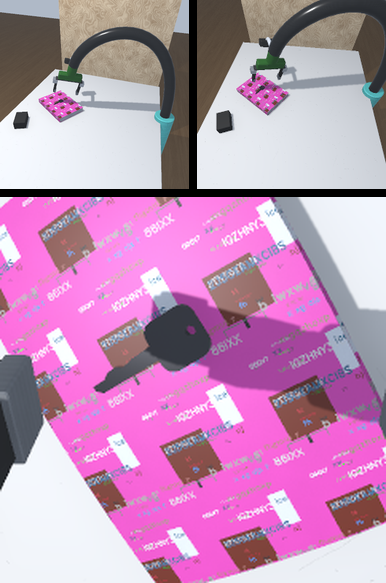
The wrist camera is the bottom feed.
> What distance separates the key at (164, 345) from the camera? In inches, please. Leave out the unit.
7.4
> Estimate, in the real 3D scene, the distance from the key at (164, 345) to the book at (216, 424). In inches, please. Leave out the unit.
1.5
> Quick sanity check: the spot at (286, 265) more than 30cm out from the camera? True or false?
false
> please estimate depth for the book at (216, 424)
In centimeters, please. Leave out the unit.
19.7
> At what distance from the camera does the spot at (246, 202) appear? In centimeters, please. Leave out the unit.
16.5
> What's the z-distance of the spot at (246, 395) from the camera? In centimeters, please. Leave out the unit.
19.0
